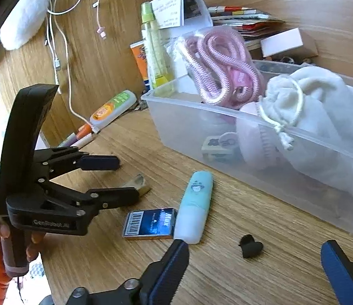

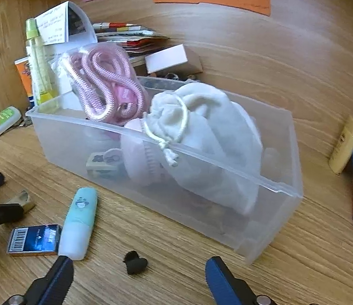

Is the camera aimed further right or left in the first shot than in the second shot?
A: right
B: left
B
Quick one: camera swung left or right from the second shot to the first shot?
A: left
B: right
A
